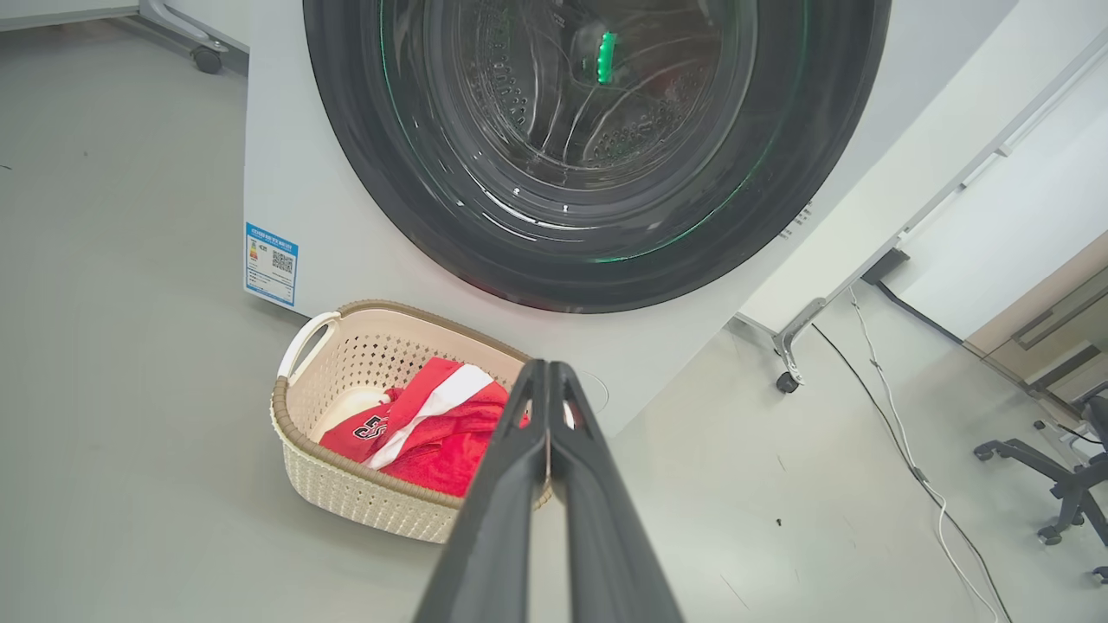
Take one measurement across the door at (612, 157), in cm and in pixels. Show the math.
Actual span ≈ 46.6 cm
Endpoints: (345, 157), (840, 157)
Span in pixels = 840 - 345 = 495 px
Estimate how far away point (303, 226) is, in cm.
49.5
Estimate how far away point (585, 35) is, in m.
0.39
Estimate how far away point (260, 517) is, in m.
0.38
